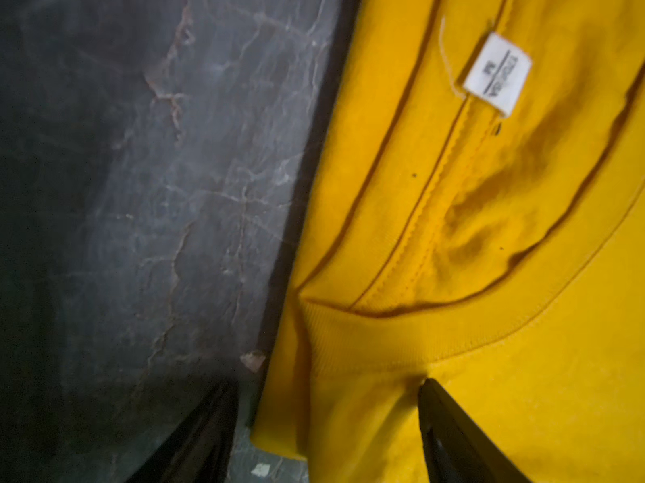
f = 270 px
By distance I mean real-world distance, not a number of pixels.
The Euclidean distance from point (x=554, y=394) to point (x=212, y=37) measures 168 mm.
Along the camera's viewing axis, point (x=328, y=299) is 83 mm out.
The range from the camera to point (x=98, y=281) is 81 mm.
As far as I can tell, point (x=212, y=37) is 71 mm from the camera.
